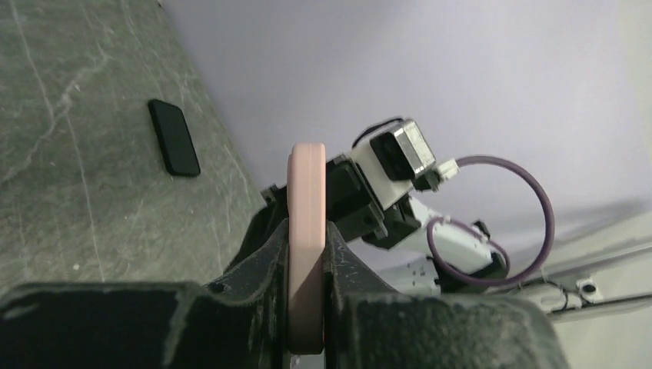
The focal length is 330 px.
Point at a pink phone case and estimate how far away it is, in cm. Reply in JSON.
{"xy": [306, 163], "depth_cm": 11.2}
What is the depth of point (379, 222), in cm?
26.8
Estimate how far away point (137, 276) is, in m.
0.445
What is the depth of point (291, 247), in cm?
10.7
